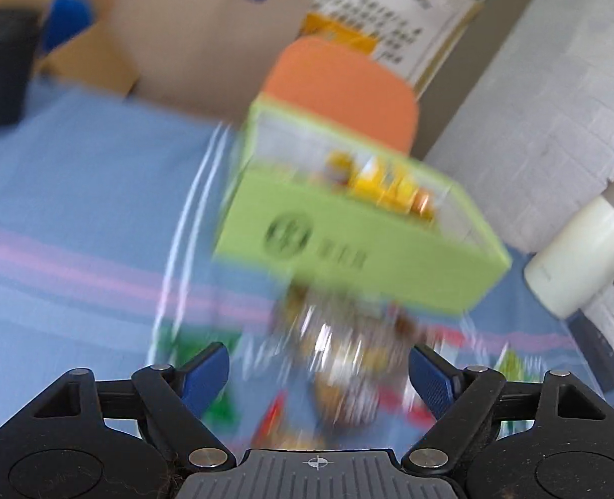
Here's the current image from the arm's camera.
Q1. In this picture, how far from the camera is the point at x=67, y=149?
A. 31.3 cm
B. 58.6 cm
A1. A

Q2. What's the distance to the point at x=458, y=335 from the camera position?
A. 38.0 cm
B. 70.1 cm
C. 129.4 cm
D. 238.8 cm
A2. A

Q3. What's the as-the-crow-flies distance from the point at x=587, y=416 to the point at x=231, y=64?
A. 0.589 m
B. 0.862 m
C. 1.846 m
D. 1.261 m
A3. B

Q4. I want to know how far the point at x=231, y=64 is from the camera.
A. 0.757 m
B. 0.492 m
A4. A

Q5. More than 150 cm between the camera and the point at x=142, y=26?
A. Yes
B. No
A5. B

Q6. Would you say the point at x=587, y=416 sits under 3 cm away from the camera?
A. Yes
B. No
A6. B

